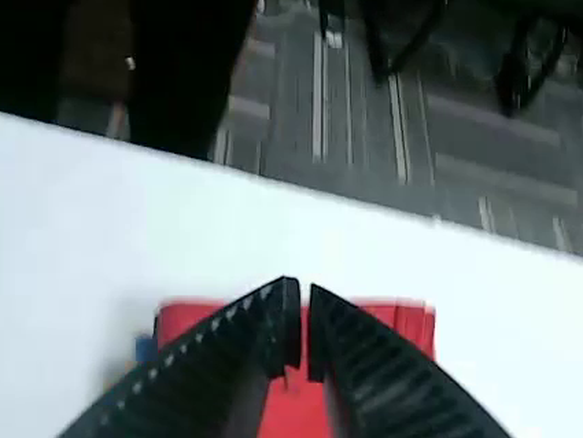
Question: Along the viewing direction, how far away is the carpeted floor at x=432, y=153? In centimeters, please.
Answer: 173 cm

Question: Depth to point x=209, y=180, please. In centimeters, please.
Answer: 49 cm

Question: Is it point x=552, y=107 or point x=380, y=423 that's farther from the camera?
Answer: point x=552, y=107

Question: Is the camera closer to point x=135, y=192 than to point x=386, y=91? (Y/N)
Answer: Y

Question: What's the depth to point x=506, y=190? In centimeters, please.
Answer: 173 cm

